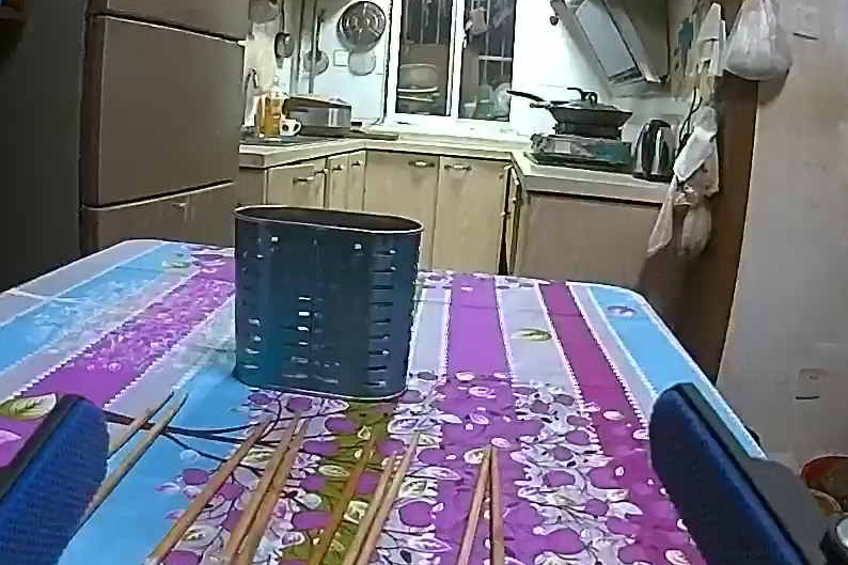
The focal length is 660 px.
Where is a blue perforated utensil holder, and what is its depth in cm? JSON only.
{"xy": [325, 284], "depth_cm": 50.2}
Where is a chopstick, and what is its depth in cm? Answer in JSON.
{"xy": [201, 501], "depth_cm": 35.2}
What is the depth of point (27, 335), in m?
0.57
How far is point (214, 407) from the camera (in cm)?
48.1
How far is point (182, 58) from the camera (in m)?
1.31
